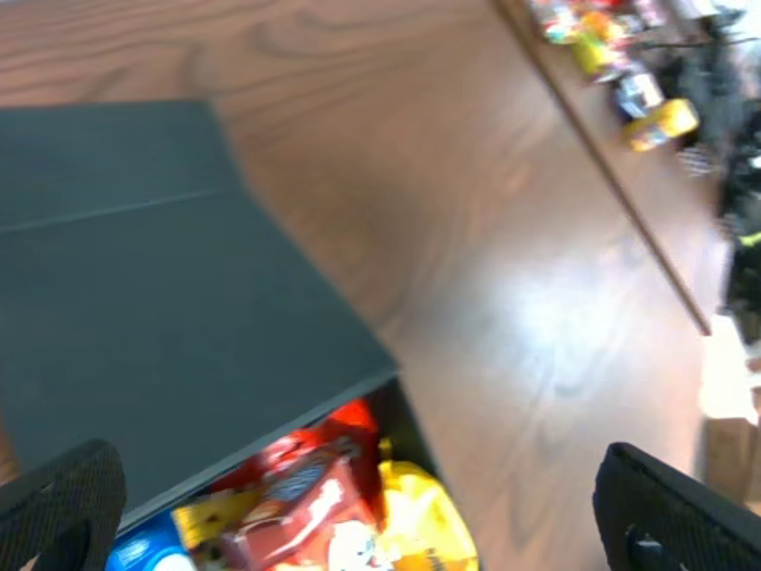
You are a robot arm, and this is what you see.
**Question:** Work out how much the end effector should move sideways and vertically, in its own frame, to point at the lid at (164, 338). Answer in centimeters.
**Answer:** 10.0 centimeters left, 7.2 centimeters down

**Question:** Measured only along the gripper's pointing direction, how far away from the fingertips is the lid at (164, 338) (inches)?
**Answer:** about 6.3 inches

